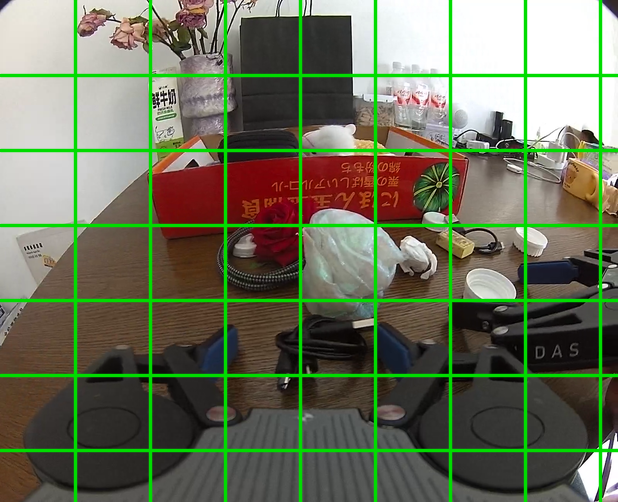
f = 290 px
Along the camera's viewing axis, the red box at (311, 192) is 0.262 m out.
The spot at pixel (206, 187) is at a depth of 0.243 m.
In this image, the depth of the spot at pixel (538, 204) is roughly 0.362 m.
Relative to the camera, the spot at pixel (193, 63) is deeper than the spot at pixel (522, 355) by 0.391 m.
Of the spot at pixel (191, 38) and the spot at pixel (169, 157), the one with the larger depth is the spot at pixel (191, 38).
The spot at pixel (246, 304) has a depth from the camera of 0.195 m.
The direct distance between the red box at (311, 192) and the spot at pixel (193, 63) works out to 0.495 m.
